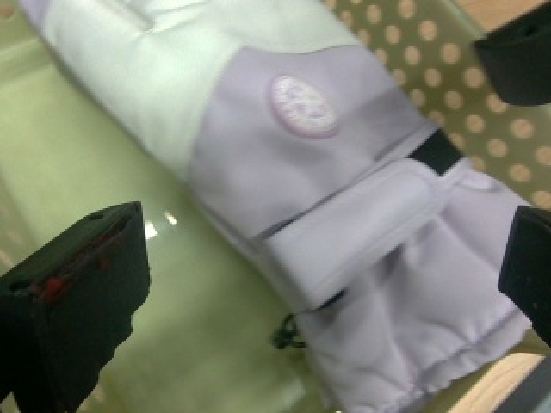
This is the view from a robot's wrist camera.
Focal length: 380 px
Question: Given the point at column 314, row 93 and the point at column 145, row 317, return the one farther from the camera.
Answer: the point at column 145, row 317

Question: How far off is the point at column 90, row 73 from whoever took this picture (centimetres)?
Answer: 14.8 cm

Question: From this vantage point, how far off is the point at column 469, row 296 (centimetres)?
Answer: 12.8 cm

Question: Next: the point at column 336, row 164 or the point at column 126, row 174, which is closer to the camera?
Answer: the point at column 336, row 164

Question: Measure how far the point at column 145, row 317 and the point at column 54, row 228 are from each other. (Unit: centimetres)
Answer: 6.3 cm

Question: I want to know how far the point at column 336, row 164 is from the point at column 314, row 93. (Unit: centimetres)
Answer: 3.0 cm

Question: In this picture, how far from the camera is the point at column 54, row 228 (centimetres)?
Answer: 18.5 cm

